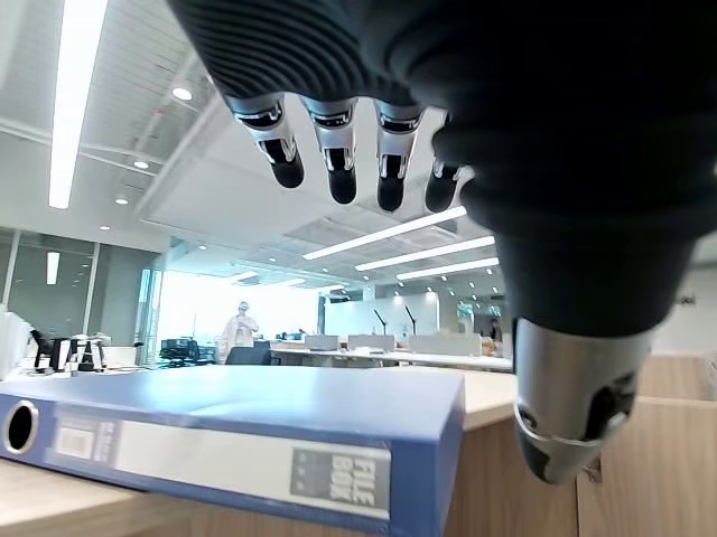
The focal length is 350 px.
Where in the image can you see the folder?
[224, 430]

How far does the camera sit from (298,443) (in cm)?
14.5

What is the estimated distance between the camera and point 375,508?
0.132m

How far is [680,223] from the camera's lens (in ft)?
0.159

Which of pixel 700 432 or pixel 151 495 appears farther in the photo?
pixel 700 432

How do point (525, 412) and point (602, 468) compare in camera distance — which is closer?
point (525, 412)

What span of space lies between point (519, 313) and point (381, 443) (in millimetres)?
94

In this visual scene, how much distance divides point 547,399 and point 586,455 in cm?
1.9

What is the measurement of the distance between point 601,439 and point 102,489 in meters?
0.187

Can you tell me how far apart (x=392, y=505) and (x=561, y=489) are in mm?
613

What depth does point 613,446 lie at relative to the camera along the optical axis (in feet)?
1.839

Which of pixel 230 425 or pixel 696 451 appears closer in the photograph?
pixel 230 425

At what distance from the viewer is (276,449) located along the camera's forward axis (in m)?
0.146

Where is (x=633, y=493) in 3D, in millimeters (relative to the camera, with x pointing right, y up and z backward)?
(407, -316, -535)

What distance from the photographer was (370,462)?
0.137 m

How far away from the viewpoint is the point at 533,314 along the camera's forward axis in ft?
0.211

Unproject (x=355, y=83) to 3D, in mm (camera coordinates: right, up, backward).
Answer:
(-3, 49, -85)

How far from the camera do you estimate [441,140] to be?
0.208 ft
